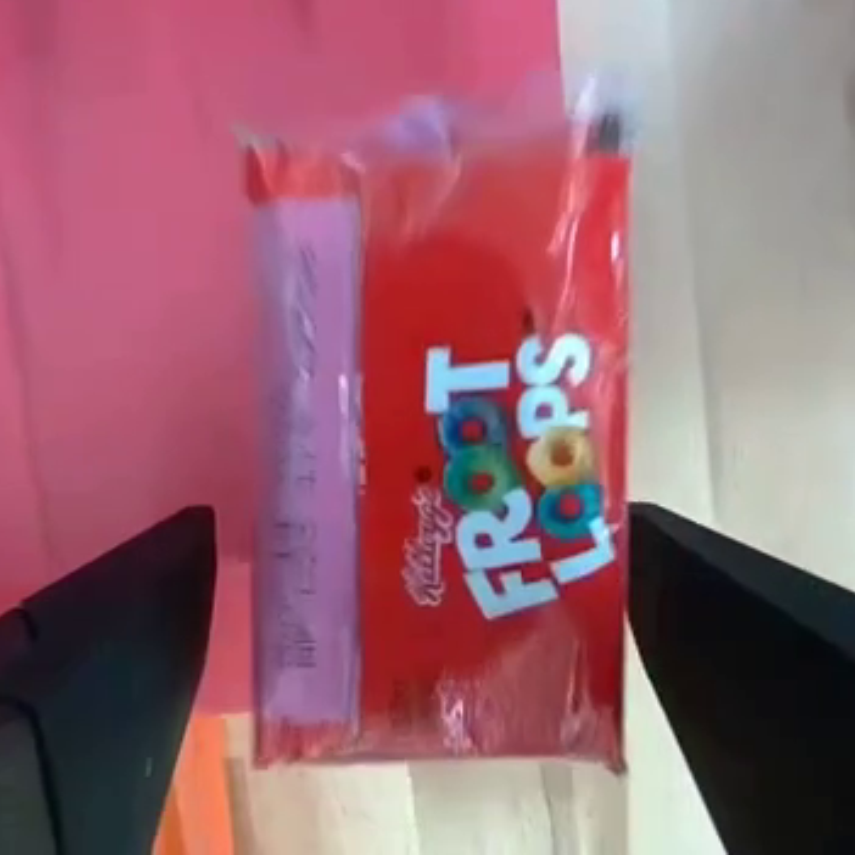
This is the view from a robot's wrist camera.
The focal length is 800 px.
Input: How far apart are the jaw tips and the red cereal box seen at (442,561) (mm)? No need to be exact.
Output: 27 mm
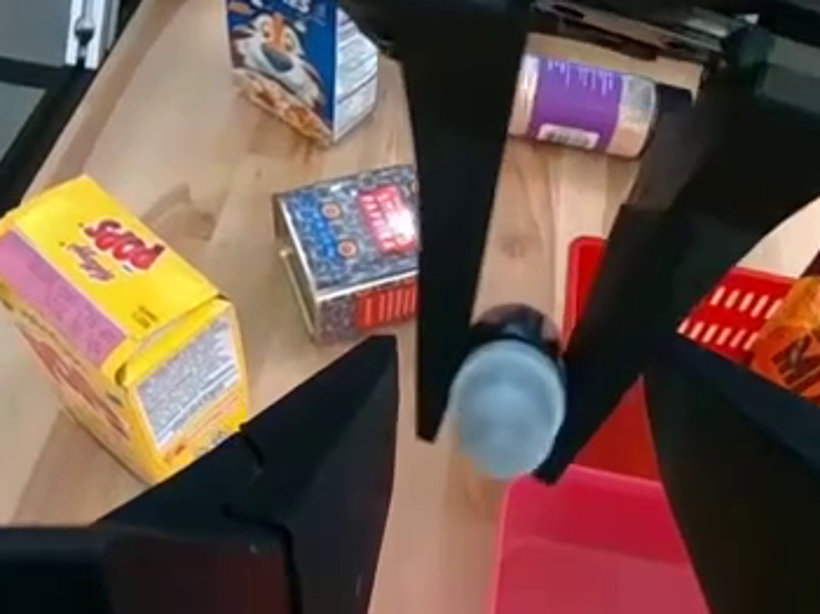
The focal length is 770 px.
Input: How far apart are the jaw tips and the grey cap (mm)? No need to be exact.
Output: 7 mm
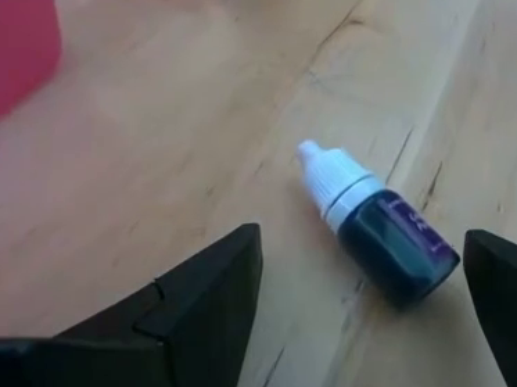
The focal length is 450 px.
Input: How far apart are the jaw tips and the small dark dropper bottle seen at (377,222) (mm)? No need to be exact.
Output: 9 mm
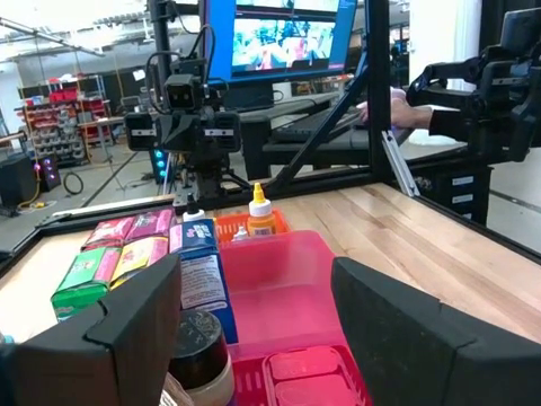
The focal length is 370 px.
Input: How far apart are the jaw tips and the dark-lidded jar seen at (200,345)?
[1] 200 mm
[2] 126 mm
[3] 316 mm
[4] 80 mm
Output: [4]
